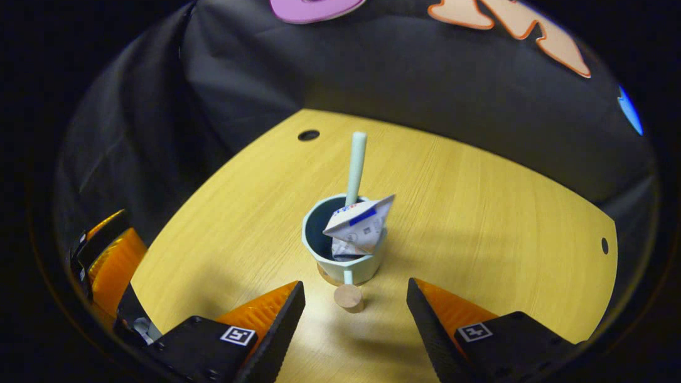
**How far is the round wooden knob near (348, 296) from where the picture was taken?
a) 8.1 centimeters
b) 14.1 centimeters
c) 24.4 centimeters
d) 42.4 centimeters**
b

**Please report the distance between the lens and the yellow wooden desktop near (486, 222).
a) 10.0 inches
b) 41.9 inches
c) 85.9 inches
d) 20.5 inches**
a

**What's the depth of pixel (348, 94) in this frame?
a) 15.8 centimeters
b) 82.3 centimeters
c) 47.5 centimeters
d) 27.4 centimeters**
c

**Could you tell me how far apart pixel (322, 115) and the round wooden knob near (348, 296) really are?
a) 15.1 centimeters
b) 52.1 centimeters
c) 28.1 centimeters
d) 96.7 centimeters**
b

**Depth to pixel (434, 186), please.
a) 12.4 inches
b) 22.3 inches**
a

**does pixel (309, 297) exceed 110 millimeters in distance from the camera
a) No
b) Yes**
b

